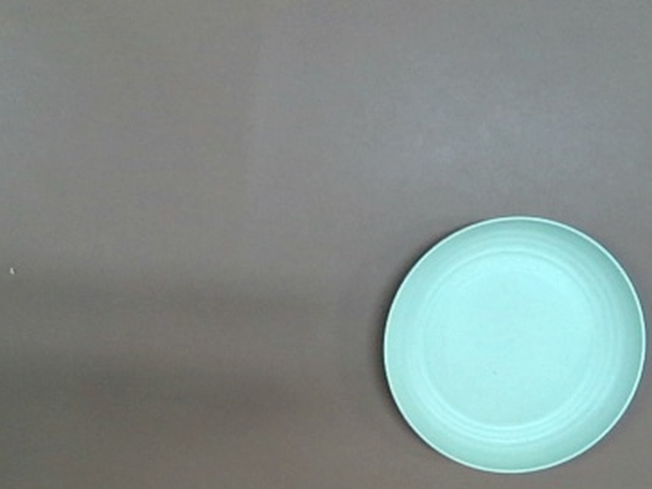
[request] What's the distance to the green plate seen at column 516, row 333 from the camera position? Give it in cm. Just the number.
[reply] 61.8
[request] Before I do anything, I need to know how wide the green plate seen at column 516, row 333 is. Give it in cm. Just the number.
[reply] 22.7
